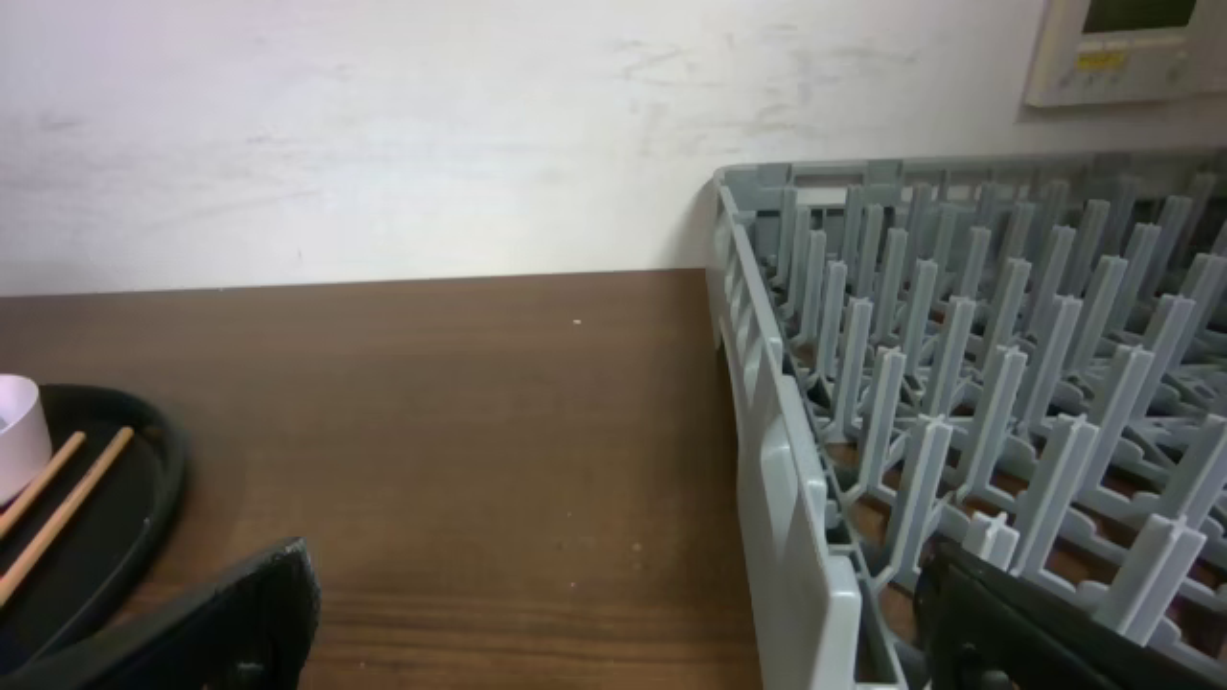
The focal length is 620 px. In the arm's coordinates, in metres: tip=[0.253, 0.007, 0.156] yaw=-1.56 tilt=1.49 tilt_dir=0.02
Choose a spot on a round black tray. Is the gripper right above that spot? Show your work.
Round black tray: at (69, 595)
Going straight down, the gripper lands: below the image
Offset right in the image ≈ -0.276 m
Offset up in the image ≈ 0.134 m
Image right, in the arm's axes = (cos(yaw), sin(yaw)) = (cos(-1.56), sin(-1.56)) = (0.011, -1.000)
Image up, in the arm's axes = (-sin(yaw), cos(yaw)) = (1.000, 0.011)
Move = offset right × image right + offset up × image up = -0.276 × (0.011, -1.000) + 0.134 × (1.000, 0.011) = (0.131, 0.277) m
Goal = tip + move = (0.253, 0.007) + (0.131, 0.277) = (0.384, 0.284) m
Length of the move = √(0.131² + 0.277²) = 0.306 m
Lined up (within 0.02 m)? 0.306 ≥ 0.02, so no
